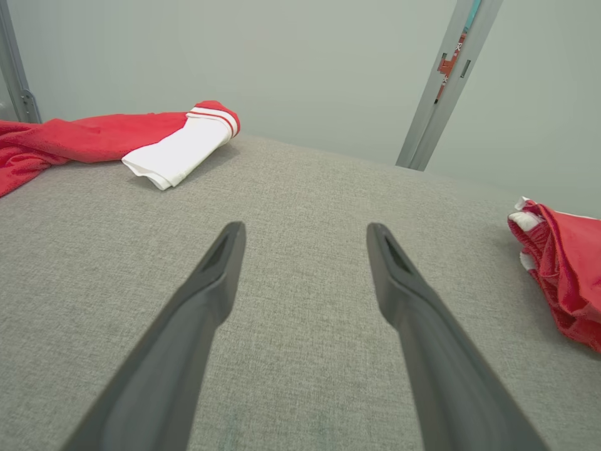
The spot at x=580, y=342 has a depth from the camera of 9 in.
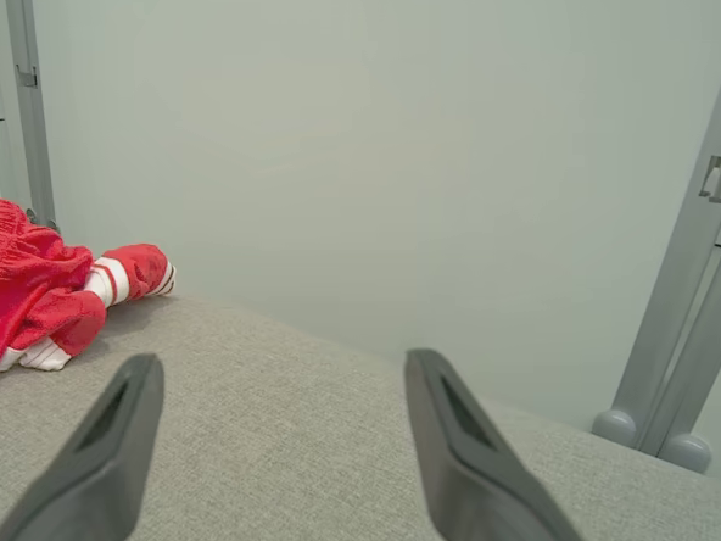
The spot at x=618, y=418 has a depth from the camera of 26 in.
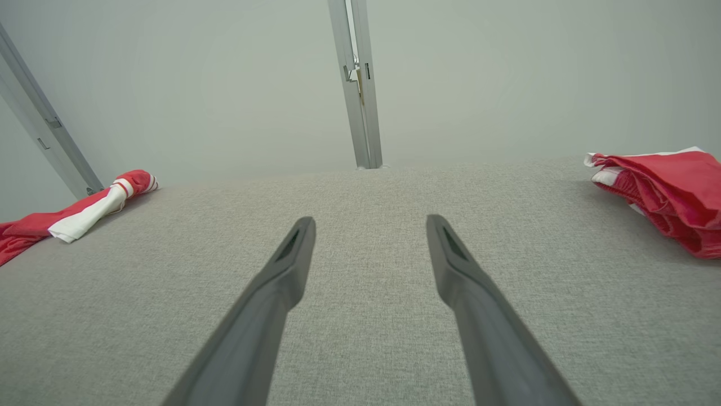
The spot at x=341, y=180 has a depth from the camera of 17 in.
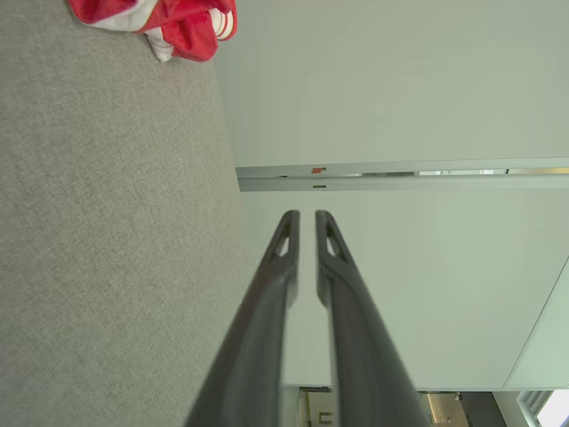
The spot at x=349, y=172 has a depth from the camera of 30 in.
